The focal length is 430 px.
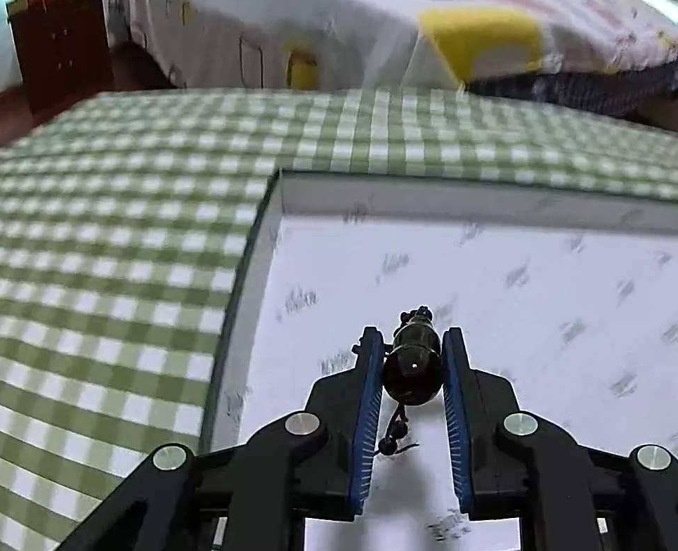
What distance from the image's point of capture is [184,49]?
3.249 ft

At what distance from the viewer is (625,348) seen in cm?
20.0

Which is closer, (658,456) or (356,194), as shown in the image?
(658,456)

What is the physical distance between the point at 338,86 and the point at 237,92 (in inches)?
6.52

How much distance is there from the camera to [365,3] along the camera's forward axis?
44.3cm

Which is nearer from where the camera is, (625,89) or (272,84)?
(272,84)

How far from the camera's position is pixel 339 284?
0.24 meters

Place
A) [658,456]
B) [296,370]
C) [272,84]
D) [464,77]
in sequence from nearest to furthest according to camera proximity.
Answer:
[658,456]
[296,370]
[464,77]
[272,84]

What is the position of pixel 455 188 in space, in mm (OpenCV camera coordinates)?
(70, -52, 252)

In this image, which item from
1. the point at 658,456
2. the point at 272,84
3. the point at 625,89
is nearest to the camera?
the point at 658,456

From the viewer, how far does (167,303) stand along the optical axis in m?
0.23

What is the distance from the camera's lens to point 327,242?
0.26 m

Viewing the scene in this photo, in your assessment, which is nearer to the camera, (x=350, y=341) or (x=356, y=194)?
(x=350, y=341)

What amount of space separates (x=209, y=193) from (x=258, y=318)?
11.8cm

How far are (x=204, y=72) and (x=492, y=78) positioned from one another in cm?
71.2

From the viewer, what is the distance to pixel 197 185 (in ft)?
0.98

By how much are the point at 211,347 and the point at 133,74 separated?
1.99 m

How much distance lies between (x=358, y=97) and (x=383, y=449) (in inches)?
13.34

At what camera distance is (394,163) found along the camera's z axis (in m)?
0.32

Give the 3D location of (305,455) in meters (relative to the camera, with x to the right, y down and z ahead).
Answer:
(-0.007, 0.033, 0.075)

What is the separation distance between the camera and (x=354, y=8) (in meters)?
0.46

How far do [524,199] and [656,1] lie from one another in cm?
158.7

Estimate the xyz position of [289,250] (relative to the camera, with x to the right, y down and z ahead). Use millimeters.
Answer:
(-29, -14, 253)
